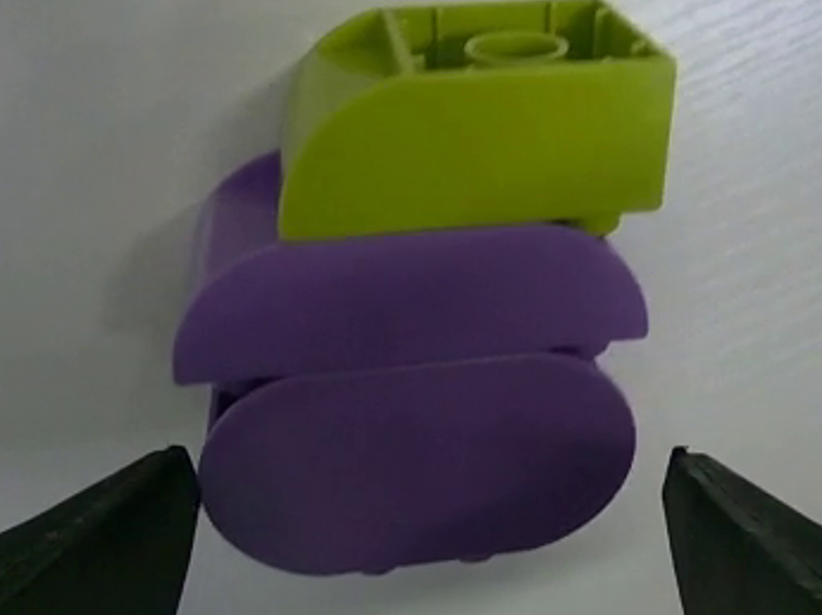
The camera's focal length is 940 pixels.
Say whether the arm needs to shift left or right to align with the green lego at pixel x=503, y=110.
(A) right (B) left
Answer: A
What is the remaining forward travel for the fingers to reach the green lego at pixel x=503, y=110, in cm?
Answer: 0.8 centimetres.
